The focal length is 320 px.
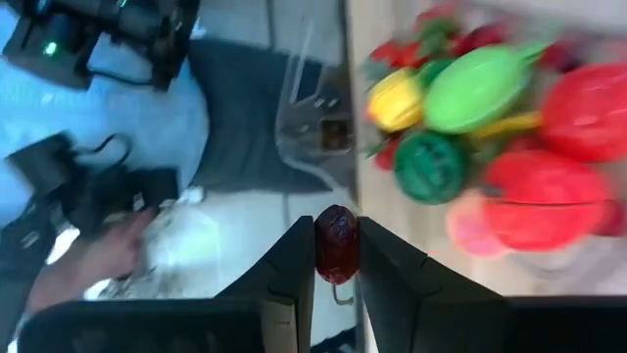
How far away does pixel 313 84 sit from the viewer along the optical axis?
40.9 centimetres

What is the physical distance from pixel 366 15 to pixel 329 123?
0.12 m

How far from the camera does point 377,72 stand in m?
0.31

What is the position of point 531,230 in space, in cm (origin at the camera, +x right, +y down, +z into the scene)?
(12.0, 3.1, 17.2)

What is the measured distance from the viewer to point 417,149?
0.24 m

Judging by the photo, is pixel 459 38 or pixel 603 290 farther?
pixel 459 38

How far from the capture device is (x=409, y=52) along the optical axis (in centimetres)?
27.7

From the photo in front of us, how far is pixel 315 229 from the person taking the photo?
101 mm

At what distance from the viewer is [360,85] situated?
1.207ft

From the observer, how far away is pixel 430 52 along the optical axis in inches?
10.17

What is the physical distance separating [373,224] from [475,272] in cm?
22.4

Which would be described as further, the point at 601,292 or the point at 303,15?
the point at 303,15

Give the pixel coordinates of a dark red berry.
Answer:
[336, 243]

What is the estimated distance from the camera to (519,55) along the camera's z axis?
0.21 meters

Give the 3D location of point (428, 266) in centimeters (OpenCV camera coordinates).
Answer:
(2.6, 2.0, 7.0)

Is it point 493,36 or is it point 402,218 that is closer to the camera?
point 493,36

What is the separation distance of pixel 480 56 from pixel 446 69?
0.02 metres

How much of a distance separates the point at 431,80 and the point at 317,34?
0.22m
